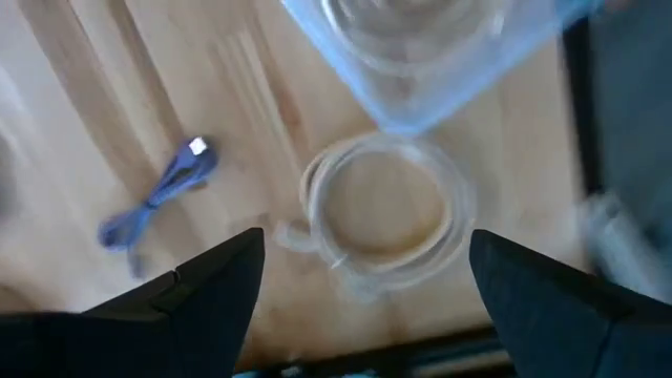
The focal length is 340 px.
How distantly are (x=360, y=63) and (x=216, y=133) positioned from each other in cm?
15.5

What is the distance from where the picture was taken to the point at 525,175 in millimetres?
299

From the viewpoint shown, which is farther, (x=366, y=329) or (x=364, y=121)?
(x=366, y=329)

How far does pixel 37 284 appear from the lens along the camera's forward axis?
36.9 cm

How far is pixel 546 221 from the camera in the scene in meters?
0.311

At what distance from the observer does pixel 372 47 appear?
0.223 m

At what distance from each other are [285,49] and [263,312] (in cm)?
26.2

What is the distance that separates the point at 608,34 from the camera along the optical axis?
26.0 cm

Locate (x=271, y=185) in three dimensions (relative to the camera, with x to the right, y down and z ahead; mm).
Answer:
(-62, -6, 317)

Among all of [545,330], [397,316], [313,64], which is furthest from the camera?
[397,316]

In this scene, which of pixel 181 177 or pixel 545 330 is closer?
pixel 545 330

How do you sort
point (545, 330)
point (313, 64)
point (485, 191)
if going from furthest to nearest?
point (485, 191), point (313, 64), point (545, 330)

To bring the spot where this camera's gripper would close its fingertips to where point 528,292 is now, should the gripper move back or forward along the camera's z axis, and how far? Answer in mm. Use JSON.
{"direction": "back", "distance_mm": 31}

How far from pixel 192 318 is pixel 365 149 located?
250 mm

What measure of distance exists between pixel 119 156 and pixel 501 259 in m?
0.342

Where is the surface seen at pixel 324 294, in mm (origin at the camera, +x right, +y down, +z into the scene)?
(-14, 106, 351)

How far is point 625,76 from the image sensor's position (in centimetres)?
27.1

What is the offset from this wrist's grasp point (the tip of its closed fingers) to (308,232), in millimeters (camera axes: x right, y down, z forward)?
(-39, 20, 221)

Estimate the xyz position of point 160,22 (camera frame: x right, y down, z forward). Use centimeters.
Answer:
(-14.7, -14.0, 27.9)

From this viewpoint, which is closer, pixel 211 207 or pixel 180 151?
pixel 180 151

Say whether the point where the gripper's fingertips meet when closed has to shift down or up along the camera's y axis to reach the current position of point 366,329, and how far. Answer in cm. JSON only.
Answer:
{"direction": "down", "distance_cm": 12.7}

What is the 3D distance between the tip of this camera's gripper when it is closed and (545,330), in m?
0.051

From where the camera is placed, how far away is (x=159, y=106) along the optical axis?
0.986ft

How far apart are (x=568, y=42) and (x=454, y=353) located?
0.993 ft

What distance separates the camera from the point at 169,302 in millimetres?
61

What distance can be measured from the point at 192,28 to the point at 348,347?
13.52 inches

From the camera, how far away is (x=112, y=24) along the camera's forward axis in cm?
28.1
